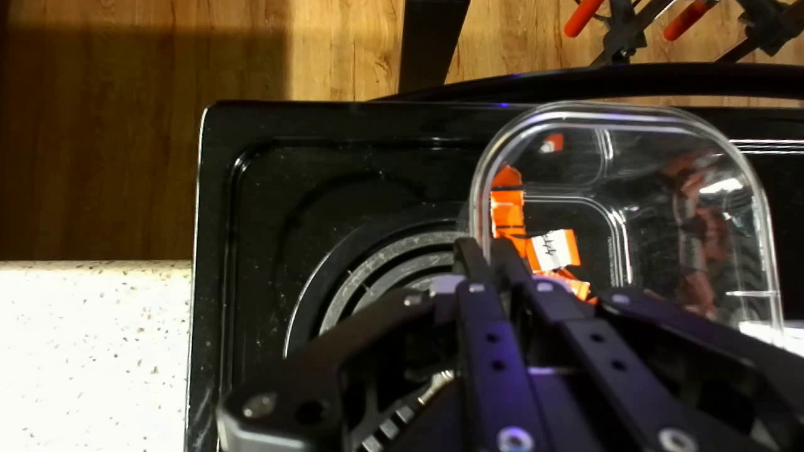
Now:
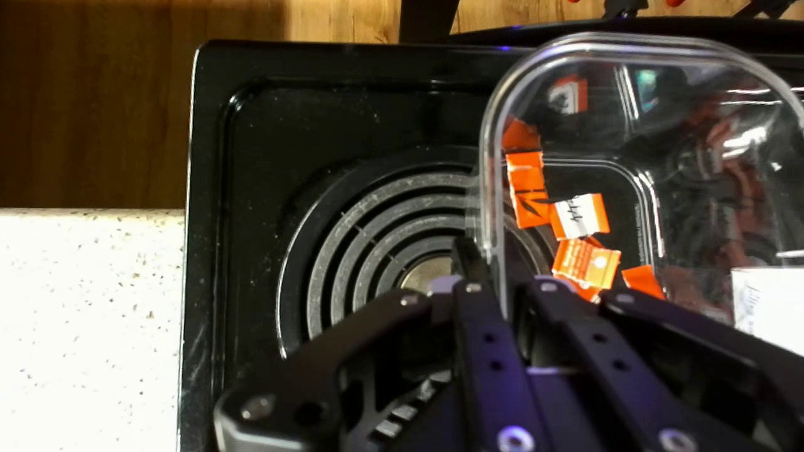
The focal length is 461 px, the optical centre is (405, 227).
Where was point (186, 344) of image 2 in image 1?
[192, 408]
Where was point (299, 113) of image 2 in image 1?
[305, 171]
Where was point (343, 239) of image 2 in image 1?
[351, 298]
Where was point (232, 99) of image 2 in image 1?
[239, 159]
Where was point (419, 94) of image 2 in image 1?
[423, 150]
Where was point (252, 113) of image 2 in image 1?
[259, 172]
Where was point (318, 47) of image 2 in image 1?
[324, 106]
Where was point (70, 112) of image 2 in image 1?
[73, 138]
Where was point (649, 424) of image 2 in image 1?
on the gripper
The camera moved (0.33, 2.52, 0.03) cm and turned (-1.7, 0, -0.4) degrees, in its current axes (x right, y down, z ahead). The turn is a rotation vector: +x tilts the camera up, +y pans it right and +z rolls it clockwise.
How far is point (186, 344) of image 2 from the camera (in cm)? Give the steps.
In image 1: (192, 408)
Lens distortion: small
With the camera's turn undone = (192, 408) rotated by (1.7, 0, 0.4) degrees = (193, 391)
Parallax in y = 391 - 344 = 47 px
Pixels from centre = 391 - 227 = 164 px
Depth = (focal length * move down - pixels from centre * move ahead) / parallax = (461 * 2.52 - 164 * 0.03) / 47 = (1161.72 - 4.92) / 47 = 1156.8 / 47 = 24.6 cm
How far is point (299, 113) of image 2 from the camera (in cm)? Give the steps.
In image 1: (305, 171)
Lens distortion: small
With the camera's turn undone = (305, 171) rotated by (1.7, 0, 0.4) degrees = (305, 156)
Parallax in y = 156 - 113 = 43 px
Pixels from centre = 156 - 227 = -71 px
Depth = (focal length * move down - pixels from centre * move ahead) / parallax = (461 * 2.52 - (-71) * 0.03) / 43 = (1161.72 - (-2.13)) / 43 = 1163.85 / 43 = 27.1 cm
